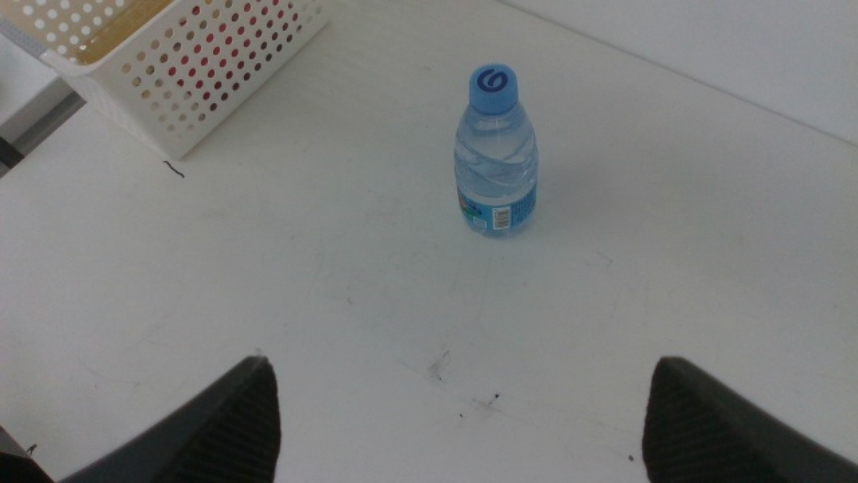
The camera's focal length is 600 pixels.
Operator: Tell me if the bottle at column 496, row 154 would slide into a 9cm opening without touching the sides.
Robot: yes
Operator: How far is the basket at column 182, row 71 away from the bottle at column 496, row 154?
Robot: The distance is about 30.3cm.
